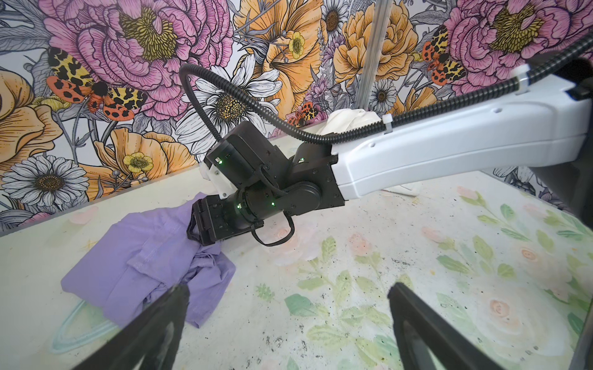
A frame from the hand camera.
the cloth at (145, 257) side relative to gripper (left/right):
Left.
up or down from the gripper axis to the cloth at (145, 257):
Down.
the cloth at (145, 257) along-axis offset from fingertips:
17.9 centimeters.
